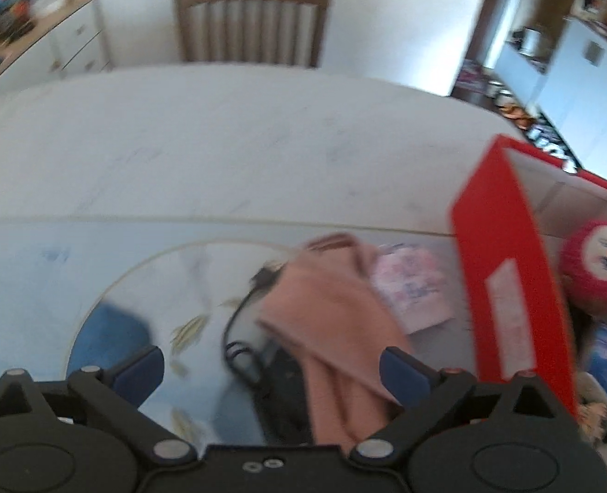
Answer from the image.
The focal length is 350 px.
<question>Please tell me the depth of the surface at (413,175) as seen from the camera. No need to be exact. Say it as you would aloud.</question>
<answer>Fourteen inches</answer>
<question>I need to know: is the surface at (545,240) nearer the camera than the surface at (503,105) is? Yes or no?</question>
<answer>Yes</answer>
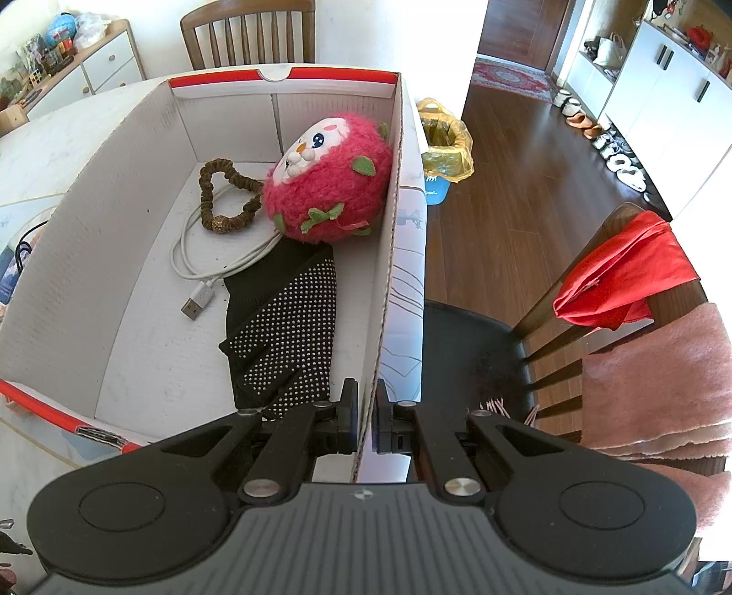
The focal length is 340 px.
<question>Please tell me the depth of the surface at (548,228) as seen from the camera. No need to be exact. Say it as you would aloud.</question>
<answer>Forty-nine inches</answer>
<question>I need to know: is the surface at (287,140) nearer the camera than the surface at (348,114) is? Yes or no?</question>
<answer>No</answer>
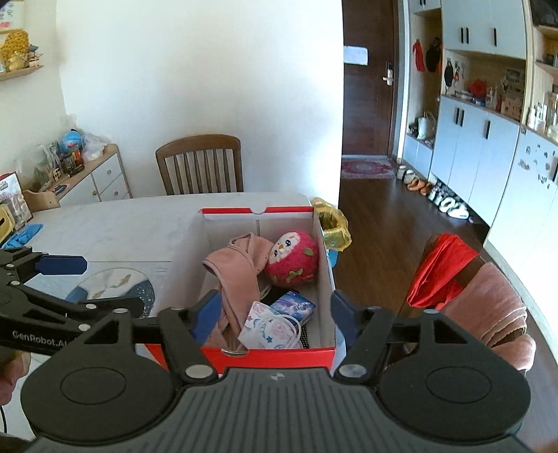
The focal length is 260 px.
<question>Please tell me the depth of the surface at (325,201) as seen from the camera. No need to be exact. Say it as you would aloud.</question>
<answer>Sixty-one inches</answer>
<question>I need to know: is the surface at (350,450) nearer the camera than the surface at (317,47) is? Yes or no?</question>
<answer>Yes</answer>
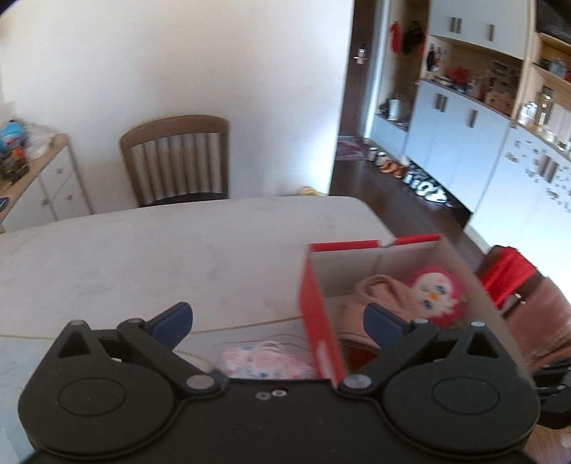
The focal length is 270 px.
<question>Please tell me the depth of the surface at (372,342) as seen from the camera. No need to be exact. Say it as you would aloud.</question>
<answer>Nine inches</answer>
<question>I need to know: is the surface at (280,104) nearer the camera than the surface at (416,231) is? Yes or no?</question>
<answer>Yes</answer>
